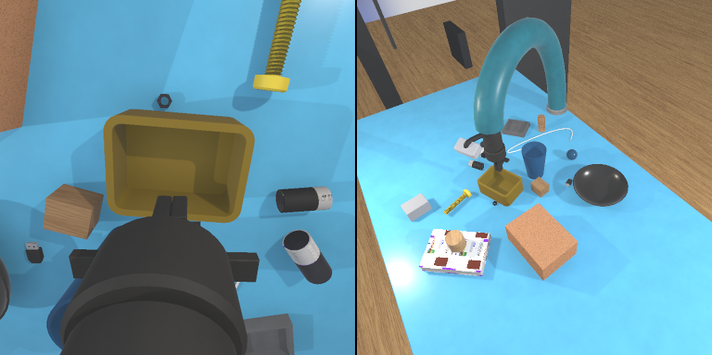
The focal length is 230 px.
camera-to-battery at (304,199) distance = 9.3 inches
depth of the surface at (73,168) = 10.2 inches
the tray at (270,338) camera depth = 13.8 inches
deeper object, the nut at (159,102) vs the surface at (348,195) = the surface at (348,195)
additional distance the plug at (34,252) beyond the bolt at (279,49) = 4.2 inches
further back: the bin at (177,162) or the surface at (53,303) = the surface at (53,303)
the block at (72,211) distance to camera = 9.4 inches
